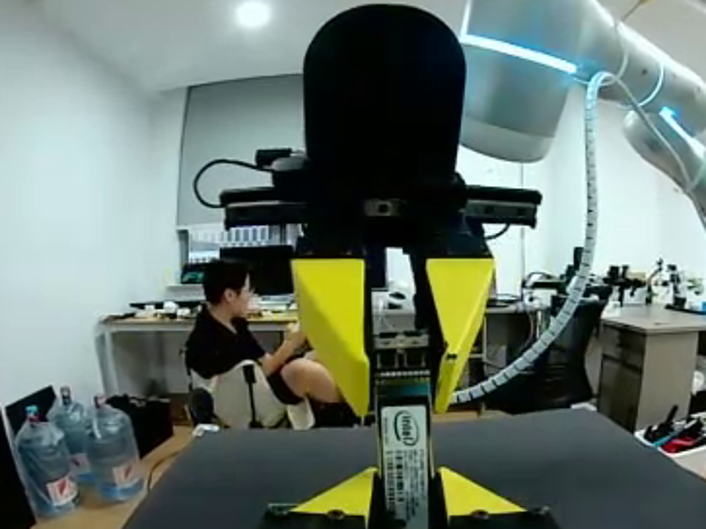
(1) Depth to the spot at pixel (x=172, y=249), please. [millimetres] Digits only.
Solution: 3222
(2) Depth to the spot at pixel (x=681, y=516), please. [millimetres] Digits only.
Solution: 261
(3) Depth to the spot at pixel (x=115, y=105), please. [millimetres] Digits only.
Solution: 2498
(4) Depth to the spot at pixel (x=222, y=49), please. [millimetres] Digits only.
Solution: 2495
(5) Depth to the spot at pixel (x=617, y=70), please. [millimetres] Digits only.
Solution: 287
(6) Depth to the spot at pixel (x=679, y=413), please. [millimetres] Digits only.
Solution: 1466
